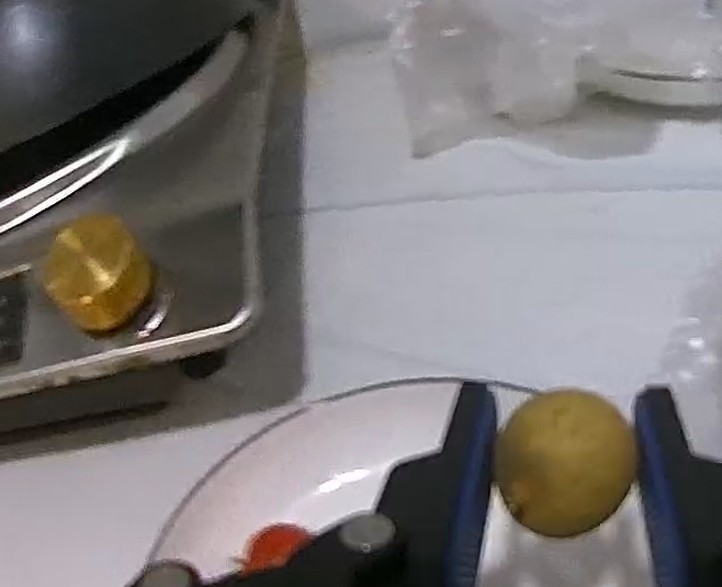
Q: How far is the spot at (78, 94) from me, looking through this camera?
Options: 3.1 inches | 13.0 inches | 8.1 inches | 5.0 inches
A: 13.0 inches
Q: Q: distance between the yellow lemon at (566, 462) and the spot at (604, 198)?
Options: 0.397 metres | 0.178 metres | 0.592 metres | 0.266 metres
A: 0.266 metres
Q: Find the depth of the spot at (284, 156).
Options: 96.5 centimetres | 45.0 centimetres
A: 45.0 centimetres
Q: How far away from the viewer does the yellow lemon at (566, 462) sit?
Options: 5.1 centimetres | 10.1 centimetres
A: 10.1 centimetres
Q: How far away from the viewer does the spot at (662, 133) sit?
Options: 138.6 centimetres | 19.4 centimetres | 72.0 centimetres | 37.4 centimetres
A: 37.4 centimetres
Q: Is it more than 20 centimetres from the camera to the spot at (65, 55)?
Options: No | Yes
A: Yes
